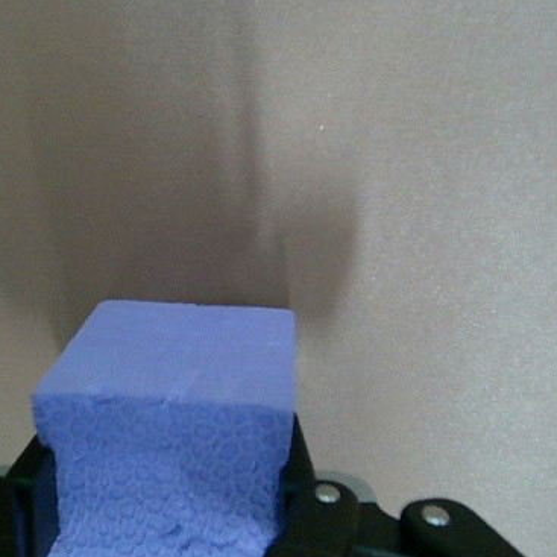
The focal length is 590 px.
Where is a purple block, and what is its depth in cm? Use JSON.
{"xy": [164, 409], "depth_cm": 12.3}
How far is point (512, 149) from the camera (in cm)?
15.9
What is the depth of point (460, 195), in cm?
16.4
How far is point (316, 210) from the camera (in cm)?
17.2
